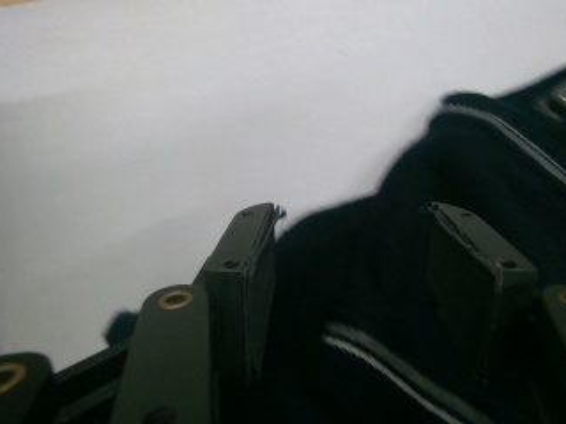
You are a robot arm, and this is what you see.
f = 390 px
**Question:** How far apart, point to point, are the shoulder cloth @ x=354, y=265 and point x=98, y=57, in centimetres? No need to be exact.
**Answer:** Roughly 17 cm.

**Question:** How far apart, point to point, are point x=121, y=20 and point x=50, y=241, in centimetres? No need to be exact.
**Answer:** Roughly 13 cm.

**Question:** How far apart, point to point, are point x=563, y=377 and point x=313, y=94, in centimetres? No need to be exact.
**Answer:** Roughly 16 cm.

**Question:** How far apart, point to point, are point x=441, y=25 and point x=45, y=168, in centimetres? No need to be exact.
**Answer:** Roughly 22 cm.

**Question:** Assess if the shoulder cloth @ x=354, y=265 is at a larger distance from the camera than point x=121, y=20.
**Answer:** No

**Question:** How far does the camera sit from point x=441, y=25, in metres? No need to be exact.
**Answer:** It's roughly 0.22 m from the lens.

